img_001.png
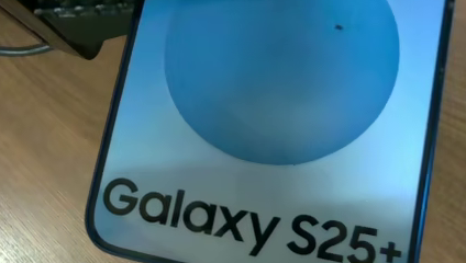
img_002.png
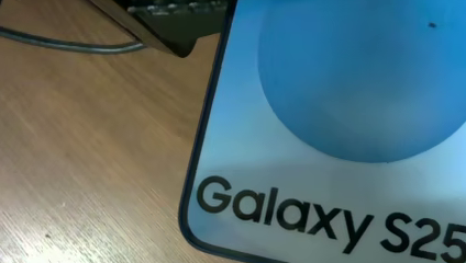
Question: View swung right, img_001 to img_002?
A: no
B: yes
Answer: A: no

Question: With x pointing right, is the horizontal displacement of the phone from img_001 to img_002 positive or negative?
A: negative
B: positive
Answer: B: positive

